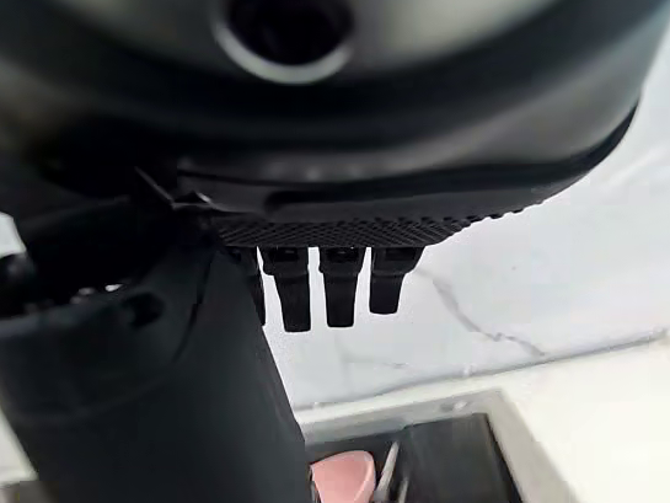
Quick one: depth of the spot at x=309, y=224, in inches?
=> Approximately 3.1 inches.
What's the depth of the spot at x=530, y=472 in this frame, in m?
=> The camera is 0.234 meters from the spot at x=530, y=472.
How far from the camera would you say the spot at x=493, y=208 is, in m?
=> Maybe 0.080 meters.
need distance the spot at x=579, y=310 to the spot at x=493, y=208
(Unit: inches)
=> Estimated: 17.6 inches.
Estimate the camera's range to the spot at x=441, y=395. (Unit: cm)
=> Close to 43.7 centimeters.
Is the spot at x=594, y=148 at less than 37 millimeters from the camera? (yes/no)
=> no
